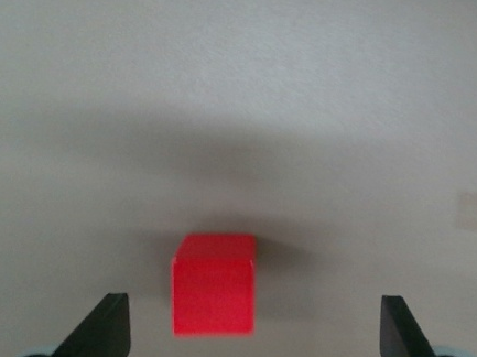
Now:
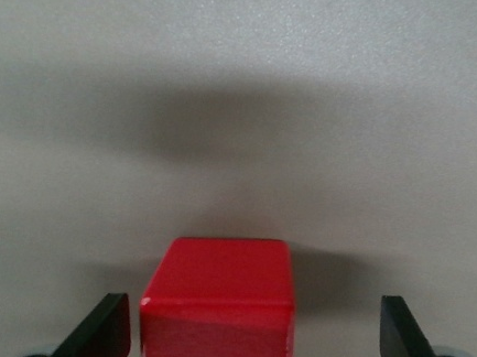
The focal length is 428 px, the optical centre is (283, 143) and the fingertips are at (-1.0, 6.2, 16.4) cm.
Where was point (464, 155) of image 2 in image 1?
[375, 182]
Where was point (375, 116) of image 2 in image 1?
[323, 154]
